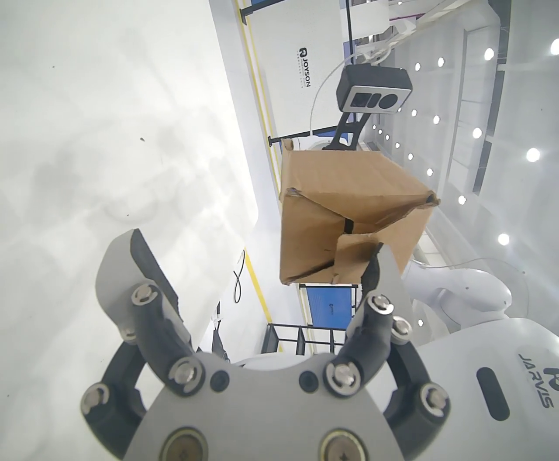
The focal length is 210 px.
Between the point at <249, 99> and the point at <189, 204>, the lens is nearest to the point at <189, 204>.
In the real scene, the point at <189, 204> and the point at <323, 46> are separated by 2.83 m, point to point.
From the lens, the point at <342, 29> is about 2.18 m away.
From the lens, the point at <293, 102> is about 2.59 m away.
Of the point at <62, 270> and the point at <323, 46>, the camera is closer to the point at <62, 270>.
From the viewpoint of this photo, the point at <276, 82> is 2.51 m away.
